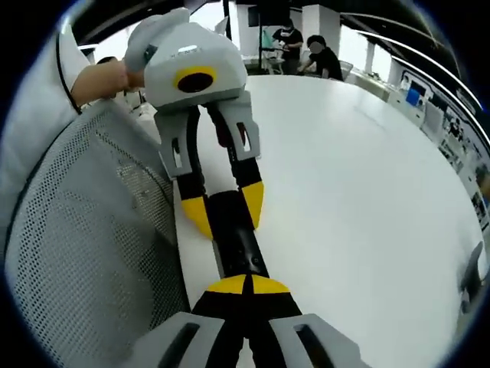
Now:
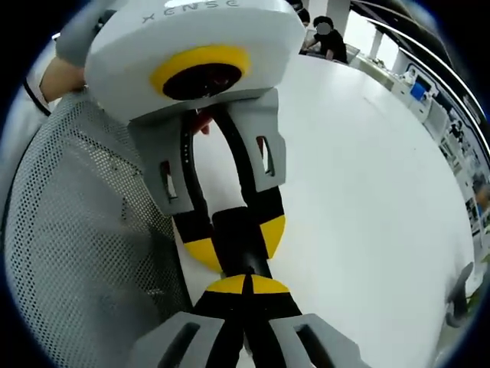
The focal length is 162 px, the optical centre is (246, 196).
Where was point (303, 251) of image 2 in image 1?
[290, 228]
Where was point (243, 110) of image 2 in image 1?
[227, 106]
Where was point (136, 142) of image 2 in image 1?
[157, 127]
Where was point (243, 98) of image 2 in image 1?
[226, 98]
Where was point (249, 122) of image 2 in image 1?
[231, 113]
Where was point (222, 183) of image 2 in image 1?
[219, 177]
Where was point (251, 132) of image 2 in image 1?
[233, 120]
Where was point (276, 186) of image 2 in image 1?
[252, 157]
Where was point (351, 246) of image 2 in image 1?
[339, 225]
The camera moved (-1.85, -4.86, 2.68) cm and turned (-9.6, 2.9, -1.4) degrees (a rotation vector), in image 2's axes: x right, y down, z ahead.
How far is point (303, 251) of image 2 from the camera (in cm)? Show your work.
In image 1: (290, 228)
Lens distortion: too large to triangulate
Depth by eye ~ 14.9 cm
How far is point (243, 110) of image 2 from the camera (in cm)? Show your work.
In image 1: (227, 106)
Lens distortion: too large to triangulate
Depth by eye ~ 8.1 cm
